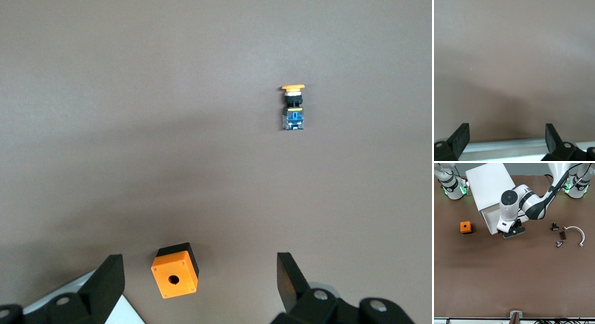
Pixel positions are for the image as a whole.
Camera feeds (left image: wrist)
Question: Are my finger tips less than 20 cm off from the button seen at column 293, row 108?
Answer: no

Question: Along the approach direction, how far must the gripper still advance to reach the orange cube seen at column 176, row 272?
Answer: about 32.8 cm

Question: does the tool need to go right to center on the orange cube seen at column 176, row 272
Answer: no

